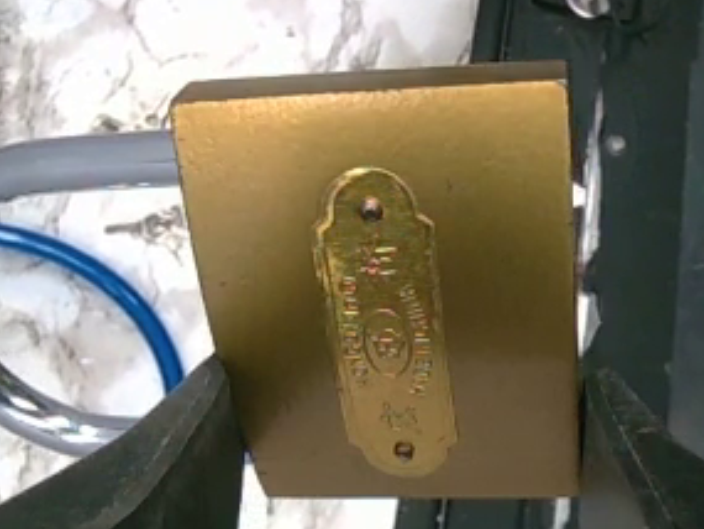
(1) Could a parallel gripper set to 3 inches close around the brass padlock? True or false?
Solution: True.
(2) Camera distance of the brass padlock (inches)? Roughly is fine. Number only.
Solution: 5
